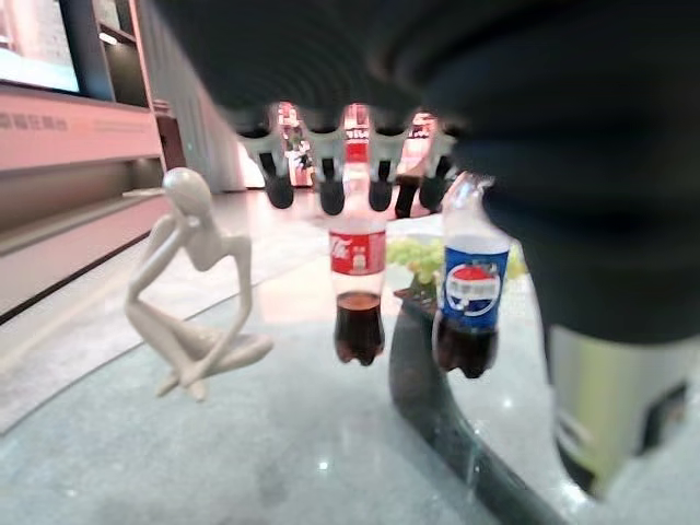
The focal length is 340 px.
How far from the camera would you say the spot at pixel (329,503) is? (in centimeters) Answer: 27.9 cm
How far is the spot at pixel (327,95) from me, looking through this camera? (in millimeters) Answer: 81 mm
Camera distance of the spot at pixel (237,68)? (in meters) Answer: 0.068 m
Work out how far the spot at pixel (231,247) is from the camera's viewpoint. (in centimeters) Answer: 33.2 cm
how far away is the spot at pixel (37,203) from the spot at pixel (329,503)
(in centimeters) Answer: 189.0 cm
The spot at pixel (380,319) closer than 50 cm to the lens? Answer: yep
